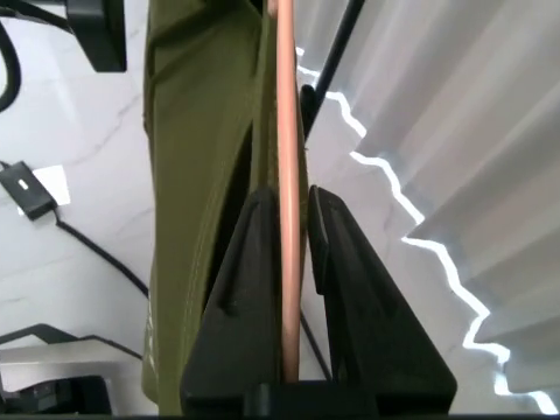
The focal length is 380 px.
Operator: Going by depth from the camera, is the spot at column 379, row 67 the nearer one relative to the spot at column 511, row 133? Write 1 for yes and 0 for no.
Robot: 0
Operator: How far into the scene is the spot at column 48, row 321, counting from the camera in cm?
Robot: roughly 102.2 cm
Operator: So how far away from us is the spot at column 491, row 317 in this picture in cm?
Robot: roughly 124.3 cm
